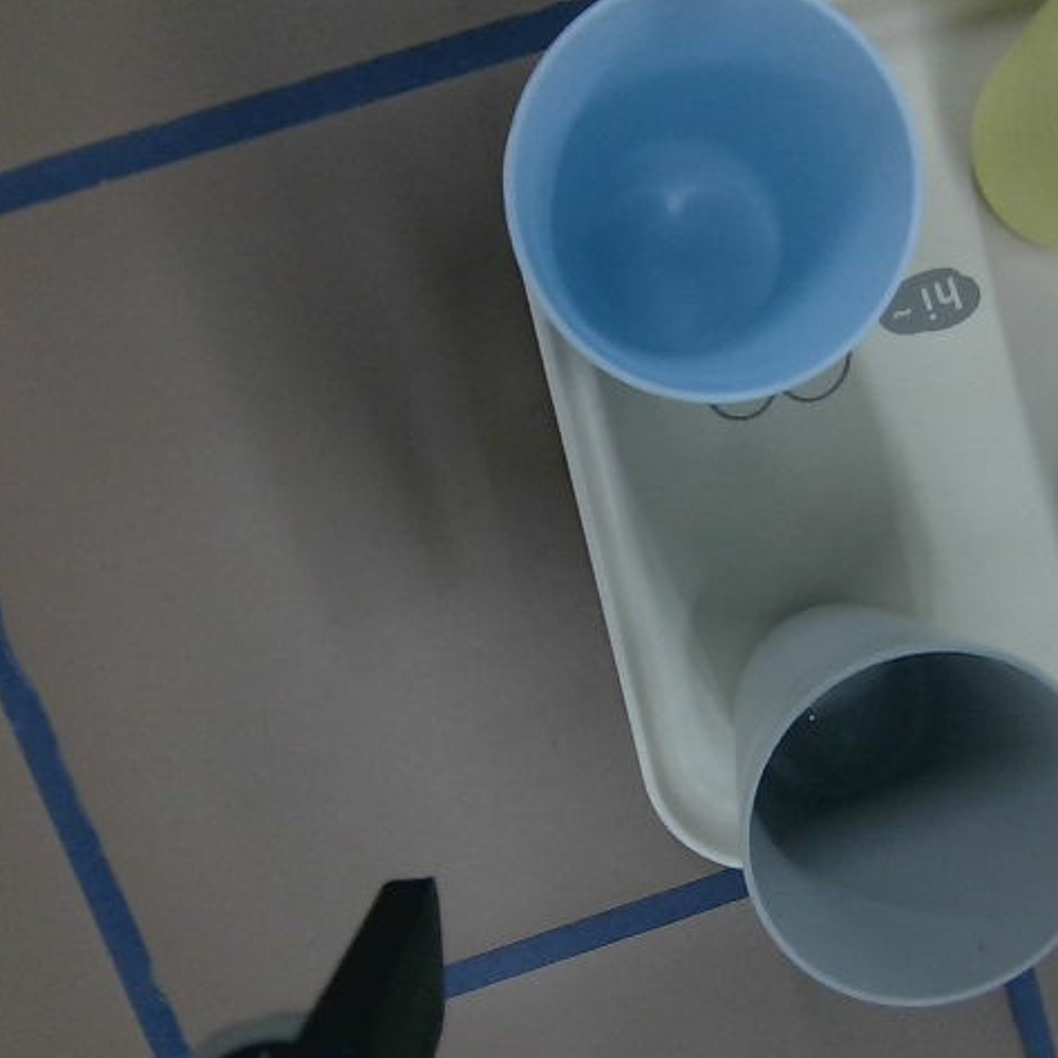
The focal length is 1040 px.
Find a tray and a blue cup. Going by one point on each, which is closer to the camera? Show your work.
Tray: pixel (1038, 399), depth ≈ 28.5 cm
Blue cup: pixel (712, 157), depth ≈ 25.6 cm
Compare the depths: 25.6 < 28.5
Answer: blue cup
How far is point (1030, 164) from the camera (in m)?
0.227
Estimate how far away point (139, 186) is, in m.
0.258
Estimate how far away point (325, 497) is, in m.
0.273
